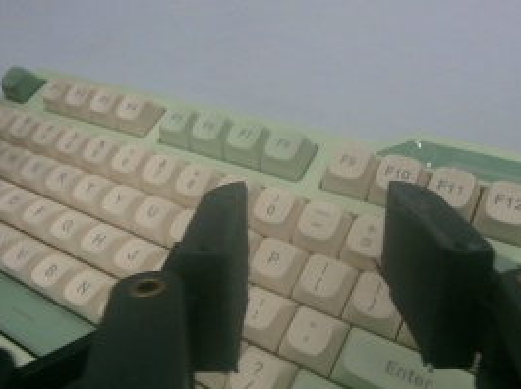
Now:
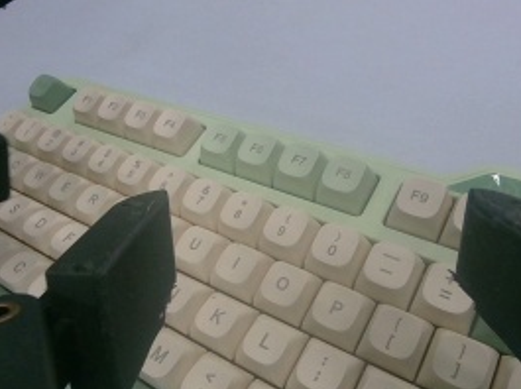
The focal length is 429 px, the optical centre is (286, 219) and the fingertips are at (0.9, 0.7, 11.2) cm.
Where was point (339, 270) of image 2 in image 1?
[277, 226]
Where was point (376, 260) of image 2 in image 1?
[309, 216]
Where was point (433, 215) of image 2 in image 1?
[359, 176]
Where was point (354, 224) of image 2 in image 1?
[294, 189]
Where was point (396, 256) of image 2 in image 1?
[326, 212]
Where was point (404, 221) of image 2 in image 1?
[335, 183]
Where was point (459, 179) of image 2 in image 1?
[385, 146]
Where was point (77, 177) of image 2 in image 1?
[47, 159]
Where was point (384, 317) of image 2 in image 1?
[314, 264]
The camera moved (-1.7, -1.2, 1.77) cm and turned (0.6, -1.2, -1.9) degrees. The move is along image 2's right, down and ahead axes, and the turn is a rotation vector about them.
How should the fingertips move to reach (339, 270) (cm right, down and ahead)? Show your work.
In image 1: (277, 226)
Lens distortion: small
Without the rotation = (277, 226) rotated by (-0.6, 1.2, 1.9) degrees = (286, 230)
Parallax in x = 286 - 339 = -53 px
Pixels from centre = 286 - 286 = 0 px
Depth = (focal length × move right - pixels from centre × move ahead) / parallax = (429 × (-1.7) - 0 × 1.77) / (-53) = (-729.3 - 0) / (-53) = -729.3 / (-53) = 13.8 cm
Right of the camera = (x - centre x) × depth / focal length = (339 - 286) × 13.8 / 429 = 1.7 cm
Down from the camera = (y - centre y) × depth / focal length = (270 - 219) × 13.8 / 429 = 1.6 cm
From the fingertips = (right, down, depth) - fingertips = (1.7, 1.6, 13.8) - (0.9, 0.7, 11.2) = (0.8, 0.9, 2.6) cm
Between the fingers? no
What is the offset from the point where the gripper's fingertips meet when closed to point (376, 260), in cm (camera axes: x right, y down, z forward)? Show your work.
In image 1: (309, 216)
Lens distortion: small
Without the rotation = (309, 216) rotated by (-0.6, 1.2, 1.9) degrees = (318, 221)
Parallax in x = 318 - 376 = -58 px
Pixels from centre = 318 - 286 = 32 px
Depth = (focal length × move right - pixels from centre × move ahead) / parallax = (429 × (-1.7) - 32 × 1.77) / (-58) = (-729.3 - 56.64) / (-58) = -785.94 / (-58) = 13.6 cm
Right of the camera = (x - centre x) × depth / focal length = (376 - 286) × 13.6 / 429 = 2.9 cm
Down from the camera = (y - centre y) × depth / focal length = (260 - 219) × 13.6 / 429 = 1.3 cm
From the fingertips = (right, down, depth) - fingertips = (2.9, 1.3, 13.6) - (0.9, 0.7, 11.2) = (2.0, 0.6, 2.4) cm
Between the fingers? no
